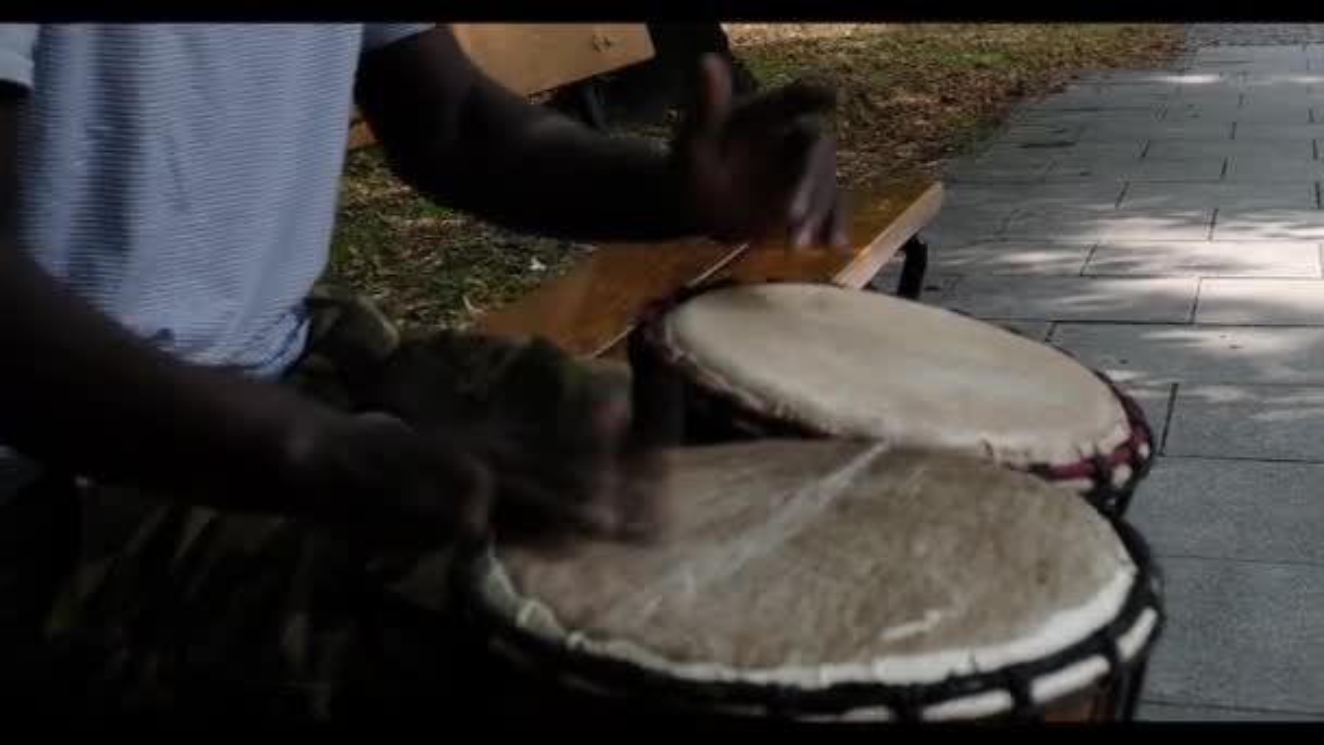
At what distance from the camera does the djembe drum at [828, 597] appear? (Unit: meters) ~1.46 m
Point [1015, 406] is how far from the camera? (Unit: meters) ~1.69 m
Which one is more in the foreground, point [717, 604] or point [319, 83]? point [717, 604]
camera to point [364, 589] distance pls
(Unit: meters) ~1.48 m
